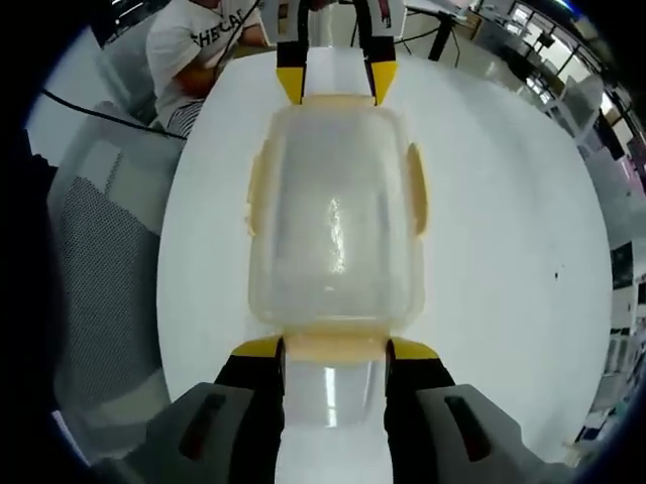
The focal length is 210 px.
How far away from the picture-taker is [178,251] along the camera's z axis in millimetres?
204

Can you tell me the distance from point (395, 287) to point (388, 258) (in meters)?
0.027

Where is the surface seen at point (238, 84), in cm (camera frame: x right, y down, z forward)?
(-16.4, -28.7, 27.3)

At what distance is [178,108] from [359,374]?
759 millimetres

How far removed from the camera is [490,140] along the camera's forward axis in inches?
10.04

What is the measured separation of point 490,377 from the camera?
0.173 metres

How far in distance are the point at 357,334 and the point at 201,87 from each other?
70.7 centimetres

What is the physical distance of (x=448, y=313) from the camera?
0.193 metres

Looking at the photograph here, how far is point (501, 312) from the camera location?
0.193 metres

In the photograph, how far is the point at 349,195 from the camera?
0.653ft

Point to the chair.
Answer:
(101, 272)

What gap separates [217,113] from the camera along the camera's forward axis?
0.254m

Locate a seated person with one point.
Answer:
(197, 50)

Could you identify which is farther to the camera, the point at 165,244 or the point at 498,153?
the point at 498,153

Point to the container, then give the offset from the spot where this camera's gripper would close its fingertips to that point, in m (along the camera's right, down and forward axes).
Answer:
(335,212), offset (-0.007, -0.086, 0.067)

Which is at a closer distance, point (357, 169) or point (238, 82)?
point (357, 169)

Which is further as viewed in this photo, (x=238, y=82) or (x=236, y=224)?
(x=238, y=82)

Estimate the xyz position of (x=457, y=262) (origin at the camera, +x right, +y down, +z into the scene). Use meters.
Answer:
(0.139, 0.019, 0.206)

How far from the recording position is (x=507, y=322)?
18.9cm
